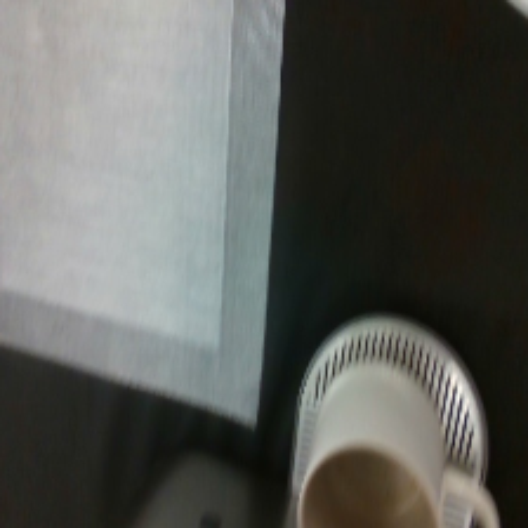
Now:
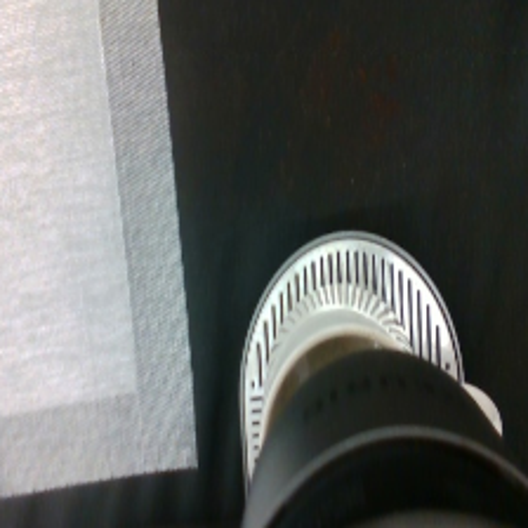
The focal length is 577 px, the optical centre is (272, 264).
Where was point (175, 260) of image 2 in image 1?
[263, 268]
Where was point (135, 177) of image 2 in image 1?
[241, 188]
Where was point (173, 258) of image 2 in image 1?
[261, 266]
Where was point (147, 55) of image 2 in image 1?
[267, 92]
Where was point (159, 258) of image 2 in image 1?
[250, 259]
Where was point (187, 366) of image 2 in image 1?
[259, 351]
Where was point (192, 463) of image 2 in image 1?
[252, 422]
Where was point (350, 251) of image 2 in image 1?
[409, 339]
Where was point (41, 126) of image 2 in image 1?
[171, 113]
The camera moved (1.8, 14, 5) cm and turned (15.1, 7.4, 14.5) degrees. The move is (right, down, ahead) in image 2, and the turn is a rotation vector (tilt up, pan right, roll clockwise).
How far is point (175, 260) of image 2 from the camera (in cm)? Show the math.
Match in image 1: (263, 268)
Lens distortion: small
With the camera's turn undone = (263, 268) rotated by (-15.1, -7.4, -14.5) degrees = (208, 435)
Shift in y = 435 - 260 = 175 px
Pixels from centre = 435 - 264 = 171 px
Depth = (focal length * move down - pixels from centre * move ahead) / shift = (577 * 14 - 171 * 5) / 175 = (8078 - 855) / 175 = 7223 / 175 = 41.3 cm
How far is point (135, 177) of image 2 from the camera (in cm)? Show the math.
Match in image 1: (241, 188)
Lens distortion: small, but non-square pixels can throw off triangulation
Depth ~ 41.8 cm
